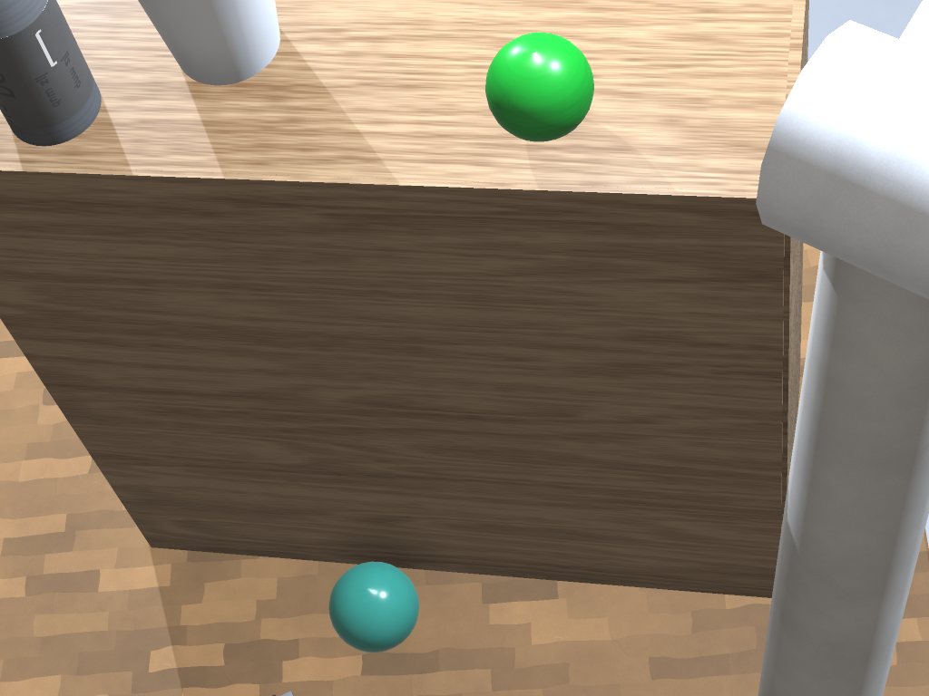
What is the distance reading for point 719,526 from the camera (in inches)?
48.20

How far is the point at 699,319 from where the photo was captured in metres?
1.01

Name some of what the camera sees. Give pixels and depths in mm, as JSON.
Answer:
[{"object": "ball", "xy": [374, 606], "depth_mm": 1283}]

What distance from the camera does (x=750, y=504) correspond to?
3.904 ft

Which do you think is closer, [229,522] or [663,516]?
[663,516]

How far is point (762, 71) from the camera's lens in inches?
37.43

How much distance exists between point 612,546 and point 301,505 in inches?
8.98

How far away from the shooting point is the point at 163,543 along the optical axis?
1398 millimetres

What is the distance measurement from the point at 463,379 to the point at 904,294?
45.1 cm

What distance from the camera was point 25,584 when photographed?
1.41 metres

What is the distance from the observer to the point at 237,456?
124.8 centimetres

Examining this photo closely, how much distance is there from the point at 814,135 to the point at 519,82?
269 mm

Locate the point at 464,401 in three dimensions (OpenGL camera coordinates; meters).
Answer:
(0.000, -0.034, -1.131)

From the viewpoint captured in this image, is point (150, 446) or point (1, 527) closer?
point (150, 446)

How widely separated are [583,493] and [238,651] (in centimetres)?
31.5

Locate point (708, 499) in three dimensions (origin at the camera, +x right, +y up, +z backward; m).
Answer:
(0.164, -0.102, -1.194)

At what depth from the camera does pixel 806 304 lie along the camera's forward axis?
1.44 meters

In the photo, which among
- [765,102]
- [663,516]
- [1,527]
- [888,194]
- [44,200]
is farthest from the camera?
[1,527]
